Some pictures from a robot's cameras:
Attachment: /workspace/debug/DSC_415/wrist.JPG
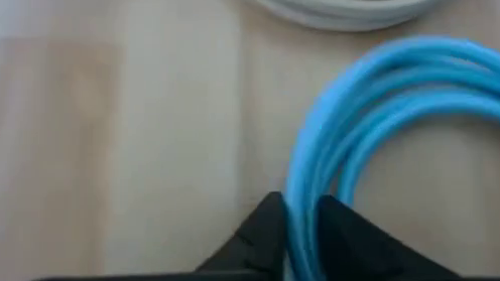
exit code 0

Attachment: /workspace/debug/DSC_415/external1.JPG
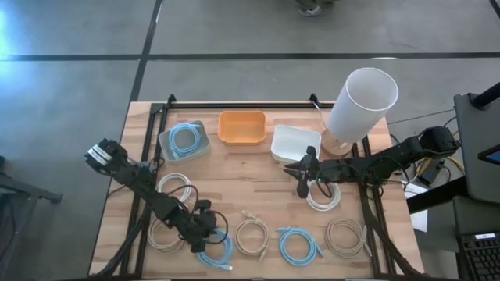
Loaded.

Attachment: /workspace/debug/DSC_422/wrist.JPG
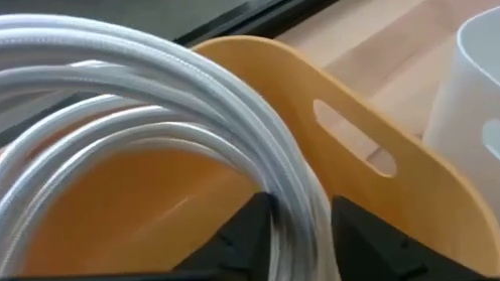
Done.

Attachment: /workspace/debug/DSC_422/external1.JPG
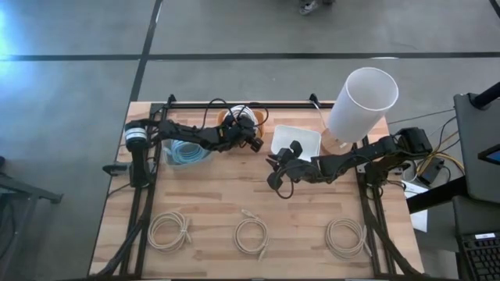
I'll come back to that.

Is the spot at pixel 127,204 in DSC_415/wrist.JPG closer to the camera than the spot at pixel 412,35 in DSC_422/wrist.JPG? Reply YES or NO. YES.
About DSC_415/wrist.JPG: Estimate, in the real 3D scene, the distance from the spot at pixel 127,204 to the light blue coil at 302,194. Approximately 0.052 meters.
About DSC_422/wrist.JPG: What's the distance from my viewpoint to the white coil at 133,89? Approximately 0.099 meters.
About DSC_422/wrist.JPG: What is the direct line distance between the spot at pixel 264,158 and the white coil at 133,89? Approximately 0.044 meters.
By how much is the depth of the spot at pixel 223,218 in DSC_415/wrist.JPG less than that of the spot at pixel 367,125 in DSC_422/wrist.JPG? 0.042 meters.
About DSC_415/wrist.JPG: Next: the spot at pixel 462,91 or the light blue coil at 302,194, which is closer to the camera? The light blue coil at 302,194.
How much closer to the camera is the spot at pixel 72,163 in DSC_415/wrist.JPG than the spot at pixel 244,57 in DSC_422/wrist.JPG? 0.055 meters.
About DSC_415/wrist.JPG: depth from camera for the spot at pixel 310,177 Approximately 0.098 meters.
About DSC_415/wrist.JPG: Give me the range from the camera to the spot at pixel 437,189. Approximately 0.109 meters.
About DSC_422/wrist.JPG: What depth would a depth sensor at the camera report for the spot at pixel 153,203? Approximately 0.178 meters.
